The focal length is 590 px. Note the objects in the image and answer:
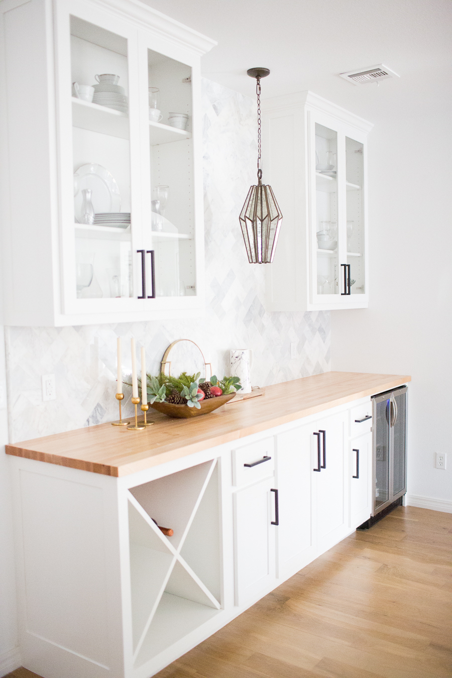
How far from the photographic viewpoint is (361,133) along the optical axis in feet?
13.1

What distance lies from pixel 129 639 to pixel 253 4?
2.38 meters

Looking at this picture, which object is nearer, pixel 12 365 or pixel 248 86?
pixel 12 365

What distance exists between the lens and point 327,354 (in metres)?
4.43

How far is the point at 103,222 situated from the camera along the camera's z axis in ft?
7.25

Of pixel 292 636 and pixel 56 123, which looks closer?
pixel 56 123

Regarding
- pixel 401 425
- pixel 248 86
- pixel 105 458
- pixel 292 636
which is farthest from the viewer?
pixel 401 425

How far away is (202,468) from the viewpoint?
232 centimetres

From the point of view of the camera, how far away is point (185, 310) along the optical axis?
8.48 feet

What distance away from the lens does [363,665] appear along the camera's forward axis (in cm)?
224

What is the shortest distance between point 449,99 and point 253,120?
3.96ft

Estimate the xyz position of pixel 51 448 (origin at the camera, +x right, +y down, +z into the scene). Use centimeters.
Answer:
(-64, 40, 213)

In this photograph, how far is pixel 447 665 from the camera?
2.24 metres

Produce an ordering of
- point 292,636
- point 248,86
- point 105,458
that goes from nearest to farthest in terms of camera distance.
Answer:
point 105,458 → point 292,636 → point 248,86

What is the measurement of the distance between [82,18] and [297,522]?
2.33m

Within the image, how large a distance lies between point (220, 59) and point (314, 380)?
2.06m

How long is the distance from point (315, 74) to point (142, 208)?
1.40 meters

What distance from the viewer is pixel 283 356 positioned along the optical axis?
3.91 metres

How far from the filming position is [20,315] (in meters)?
2.16

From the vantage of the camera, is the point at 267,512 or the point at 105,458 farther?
the point at 267,512

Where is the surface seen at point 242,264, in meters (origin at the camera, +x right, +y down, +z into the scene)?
(0.10, -0.45, 3.50)

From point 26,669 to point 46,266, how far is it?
1544mm

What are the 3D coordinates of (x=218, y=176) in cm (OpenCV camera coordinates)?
(-4, -92, 329)
